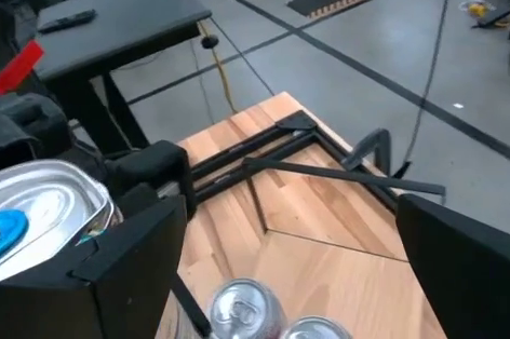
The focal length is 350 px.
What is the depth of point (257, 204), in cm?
55.1
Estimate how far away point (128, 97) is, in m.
2.589
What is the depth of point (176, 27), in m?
0.840
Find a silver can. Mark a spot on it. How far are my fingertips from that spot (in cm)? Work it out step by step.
Where the fingertips would meet: at (296, 206), depth ~ 10.9 cm
Silver can: at (246, 312), depth ~ 27.2 cm
Forward = object depth - fingertip depth = 27.2 - 10.9 = 16.3 cm
Right of the fingertips ~ -2.2 cm
Down from the fingertips ~ 11.1 cm
Distance = sqrt(forward**2 + right**2 + down**2) = sqrt(16.3**2 + (-2.2)**2 + 11.1**2) = 19.8 cm
